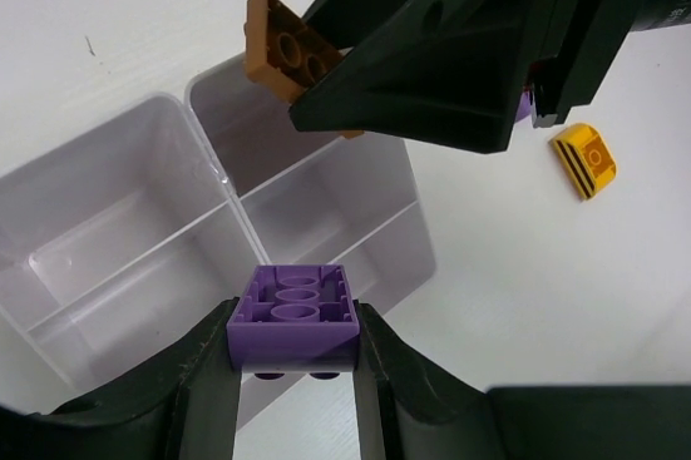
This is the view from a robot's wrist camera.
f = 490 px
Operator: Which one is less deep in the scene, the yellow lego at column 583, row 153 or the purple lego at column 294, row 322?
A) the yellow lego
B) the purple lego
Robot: B
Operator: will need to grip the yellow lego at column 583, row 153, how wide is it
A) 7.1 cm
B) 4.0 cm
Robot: B
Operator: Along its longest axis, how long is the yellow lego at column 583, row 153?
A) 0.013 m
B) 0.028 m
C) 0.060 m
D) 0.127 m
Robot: C
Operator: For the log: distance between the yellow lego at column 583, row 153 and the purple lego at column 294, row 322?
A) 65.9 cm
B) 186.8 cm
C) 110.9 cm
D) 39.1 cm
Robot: D
